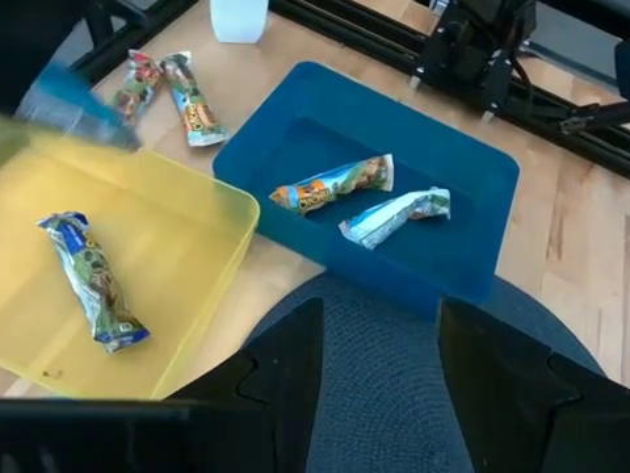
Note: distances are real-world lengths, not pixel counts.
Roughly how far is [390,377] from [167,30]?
482mm

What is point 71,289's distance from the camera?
13.80 inches

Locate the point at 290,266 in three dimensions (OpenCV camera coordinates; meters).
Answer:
(-0.023, 0.028, 0.400)

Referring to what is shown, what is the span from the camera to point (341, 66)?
0.561 metres

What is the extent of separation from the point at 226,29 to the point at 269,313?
36.1 cm

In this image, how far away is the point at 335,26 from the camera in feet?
1.905

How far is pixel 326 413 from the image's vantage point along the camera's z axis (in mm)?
336

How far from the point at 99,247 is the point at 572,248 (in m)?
0.487

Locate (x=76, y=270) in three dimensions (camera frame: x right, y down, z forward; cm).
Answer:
(-18.6, 2.6, 33.4)

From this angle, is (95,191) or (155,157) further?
(95,191)

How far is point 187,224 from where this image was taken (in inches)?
15.78

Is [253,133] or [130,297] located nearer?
[130,297]

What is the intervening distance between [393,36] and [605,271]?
1.347 ft

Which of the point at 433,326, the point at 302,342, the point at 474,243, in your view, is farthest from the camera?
the point at 474,243

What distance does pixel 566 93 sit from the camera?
2.046 feet

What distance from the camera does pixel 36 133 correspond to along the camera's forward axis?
394 millimetres

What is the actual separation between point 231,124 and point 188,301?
0.212 m

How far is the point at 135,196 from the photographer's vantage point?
40.5 cm

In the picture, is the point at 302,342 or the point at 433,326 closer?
the point at 302,342

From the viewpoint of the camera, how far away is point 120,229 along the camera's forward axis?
386 millimetres

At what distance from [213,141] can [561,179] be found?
16.85 inches

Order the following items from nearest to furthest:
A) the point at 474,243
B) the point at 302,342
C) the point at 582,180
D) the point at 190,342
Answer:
1. the point at 302,342
2. the point at 190,342
3. the point at 474,243
4. the point at 582,180

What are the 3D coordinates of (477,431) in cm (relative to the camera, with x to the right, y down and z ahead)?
(3.1, 3.7, 7.9)
